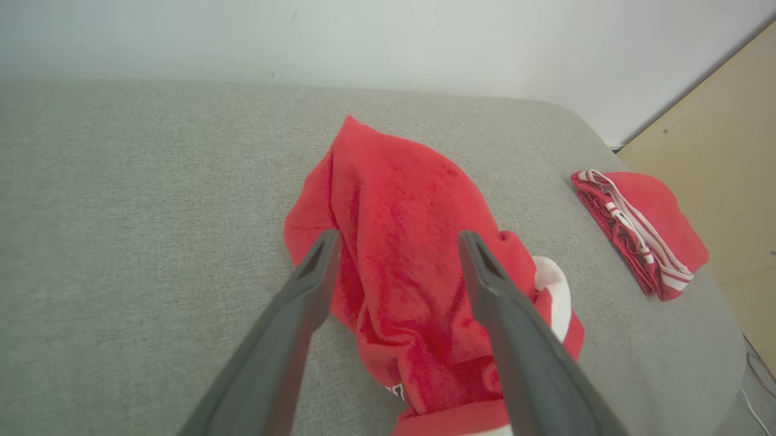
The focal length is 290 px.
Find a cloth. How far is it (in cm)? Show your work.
Position in the image: (628, 200)
Endpoints: (610, 172), (687, 284)
Span in the image = √((687 − 610)² + (284 − 172)²) = 136 px
Actual span ≈ 15.3 cm
Depth = focal length × actual span ÷ span in the image = 290 × 15.3 ÷ 136 = 32.6 cm
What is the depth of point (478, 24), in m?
0.502
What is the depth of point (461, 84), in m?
0.599
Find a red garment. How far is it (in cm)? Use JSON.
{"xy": [386, 192], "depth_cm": 14.4}
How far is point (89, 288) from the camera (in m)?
0.151
